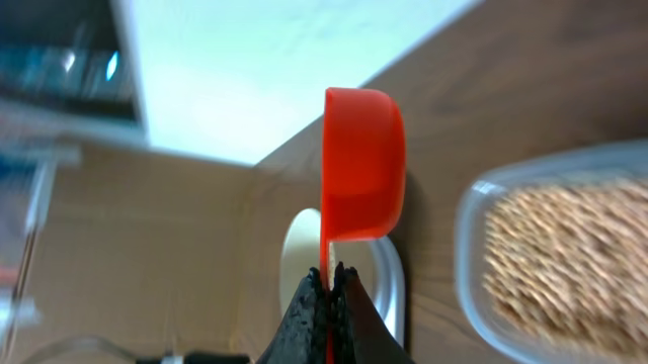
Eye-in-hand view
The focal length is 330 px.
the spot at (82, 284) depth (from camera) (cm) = 96.3
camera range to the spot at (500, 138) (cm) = 30.1
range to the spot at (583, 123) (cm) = 24.0
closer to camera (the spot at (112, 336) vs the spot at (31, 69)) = spot at (31, 69)
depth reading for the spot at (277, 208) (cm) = 87.0
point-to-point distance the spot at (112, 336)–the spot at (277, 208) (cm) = 65.1
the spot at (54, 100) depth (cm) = 88.7
